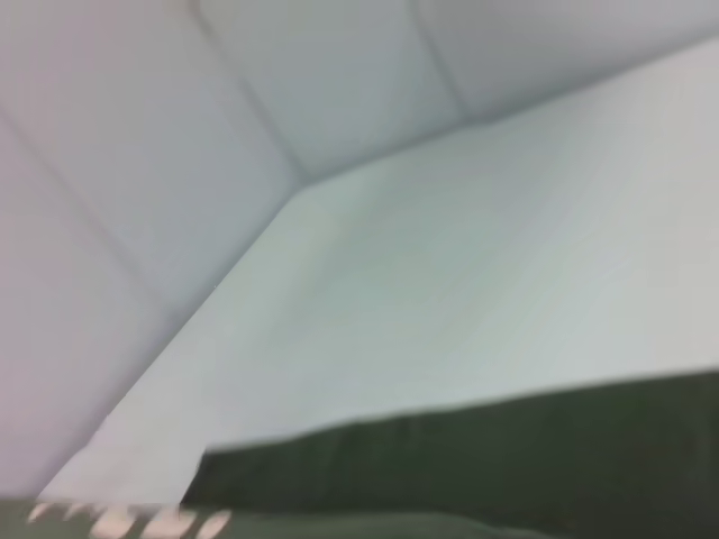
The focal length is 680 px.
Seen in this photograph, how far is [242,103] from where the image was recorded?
48.07 inches

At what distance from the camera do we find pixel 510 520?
43.3 centimetres

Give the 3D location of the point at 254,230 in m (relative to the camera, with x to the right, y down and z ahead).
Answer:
(-0.202, -0.074, 1.232)

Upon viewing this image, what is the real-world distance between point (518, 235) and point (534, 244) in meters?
0.035

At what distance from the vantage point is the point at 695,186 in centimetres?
60.5

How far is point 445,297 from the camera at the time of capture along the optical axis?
2.291ft

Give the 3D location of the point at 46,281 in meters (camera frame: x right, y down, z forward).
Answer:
(-0.439, 0.013, 0.944)

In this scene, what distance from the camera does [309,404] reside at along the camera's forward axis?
684mm

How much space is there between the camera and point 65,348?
95.5 cm

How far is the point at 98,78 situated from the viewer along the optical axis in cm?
102.6

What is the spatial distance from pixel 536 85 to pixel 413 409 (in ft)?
1.890

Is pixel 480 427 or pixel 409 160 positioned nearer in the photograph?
pixel 480 427

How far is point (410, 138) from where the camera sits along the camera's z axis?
1.125 metres

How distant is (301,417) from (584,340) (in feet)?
0.947

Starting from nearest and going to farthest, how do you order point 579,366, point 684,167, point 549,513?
point 549,513
point 579,366
point 684,167

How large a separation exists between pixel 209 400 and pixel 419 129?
21.69 inches

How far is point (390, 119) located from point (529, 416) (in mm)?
720

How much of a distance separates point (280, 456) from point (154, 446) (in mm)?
245

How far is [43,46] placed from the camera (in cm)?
96.6

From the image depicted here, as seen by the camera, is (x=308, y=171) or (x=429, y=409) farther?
(x=308, y=171)

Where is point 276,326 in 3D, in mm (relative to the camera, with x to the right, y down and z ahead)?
(-115, 71, 880)

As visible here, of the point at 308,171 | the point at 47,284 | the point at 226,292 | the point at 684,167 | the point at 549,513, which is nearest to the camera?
the point at 549,513

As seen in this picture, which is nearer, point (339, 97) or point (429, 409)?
point (429, 409)
